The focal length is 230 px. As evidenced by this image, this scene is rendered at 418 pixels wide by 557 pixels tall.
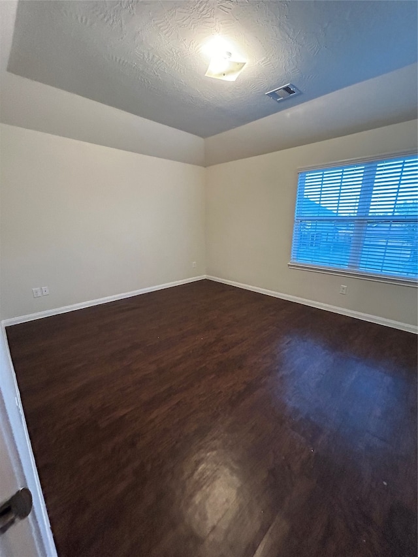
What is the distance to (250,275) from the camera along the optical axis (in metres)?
4.39

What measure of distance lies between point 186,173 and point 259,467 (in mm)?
4436

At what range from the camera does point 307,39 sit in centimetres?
172

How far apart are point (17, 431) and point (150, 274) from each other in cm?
359

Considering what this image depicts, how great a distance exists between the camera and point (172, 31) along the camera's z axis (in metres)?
1.64

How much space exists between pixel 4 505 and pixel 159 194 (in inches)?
166

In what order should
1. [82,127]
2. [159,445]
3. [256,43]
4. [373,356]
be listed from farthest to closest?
[82,127] → [373,356] → [256,43] → [159,445]

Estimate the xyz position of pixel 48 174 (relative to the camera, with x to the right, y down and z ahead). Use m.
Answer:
(-2.06, -1.33, 2.97)

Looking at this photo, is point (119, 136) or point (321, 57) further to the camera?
point (119, 136)

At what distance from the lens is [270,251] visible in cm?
403

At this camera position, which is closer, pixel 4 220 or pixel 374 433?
pixel 374 433

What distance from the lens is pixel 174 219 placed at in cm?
442

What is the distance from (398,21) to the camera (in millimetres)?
1558

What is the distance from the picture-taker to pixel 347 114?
2633 mm

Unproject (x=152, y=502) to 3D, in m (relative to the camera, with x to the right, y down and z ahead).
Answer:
(-0.28, 1.11, 1.15)

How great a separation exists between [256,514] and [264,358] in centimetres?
128

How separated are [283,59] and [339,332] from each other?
281 cm

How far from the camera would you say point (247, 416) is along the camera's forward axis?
164 centimetres

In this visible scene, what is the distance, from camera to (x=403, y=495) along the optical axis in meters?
1.20

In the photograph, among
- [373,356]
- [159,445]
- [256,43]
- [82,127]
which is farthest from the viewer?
[82,127]

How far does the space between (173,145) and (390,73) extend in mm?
2785

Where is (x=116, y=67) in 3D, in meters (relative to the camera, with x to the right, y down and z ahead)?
(-0.80, -1.83, 2.01)

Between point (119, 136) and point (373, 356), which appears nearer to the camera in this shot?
point (373, 356)
